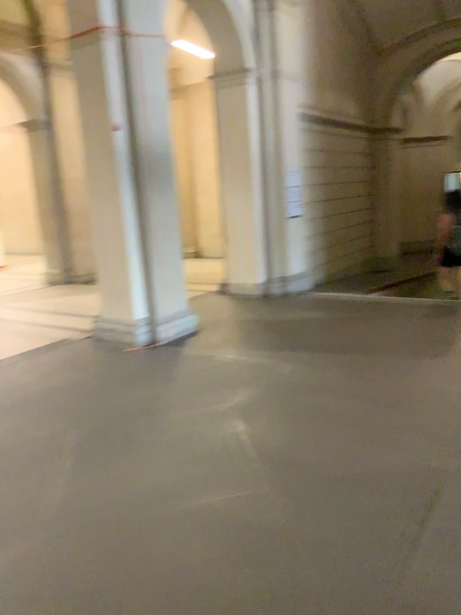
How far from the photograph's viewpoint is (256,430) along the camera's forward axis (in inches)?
135

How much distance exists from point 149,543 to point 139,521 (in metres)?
0.18

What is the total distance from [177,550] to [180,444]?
1.02m

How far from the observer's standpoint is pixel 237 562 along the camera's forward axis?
7.24 feet

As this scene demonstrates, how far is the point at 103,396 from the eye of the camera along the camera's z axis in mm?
4203

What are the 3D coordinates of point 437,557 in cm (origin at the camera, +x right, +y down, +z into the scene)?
(87, 108, 215)

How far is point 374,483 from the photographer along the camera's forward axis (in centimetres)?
271

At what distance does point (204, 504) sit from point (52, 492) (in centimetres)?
88

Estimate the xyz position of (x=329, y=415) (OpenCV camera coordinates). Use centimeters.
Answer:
(69, 80, 357)

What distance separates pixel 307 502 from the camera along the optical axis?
2594mm

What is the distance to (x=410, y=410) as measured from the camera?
140 inches

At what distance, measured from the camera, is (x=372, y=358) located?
4.66m

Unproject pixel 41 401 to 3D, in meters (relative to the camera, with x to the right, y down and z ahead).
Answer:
(-1.56, 0.83, 4.22)

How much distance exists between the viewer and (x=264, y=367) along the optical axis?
4.61 m

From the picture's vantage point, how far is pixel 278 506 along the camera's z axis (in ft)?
8.44

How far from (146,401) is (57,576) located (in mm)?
1887
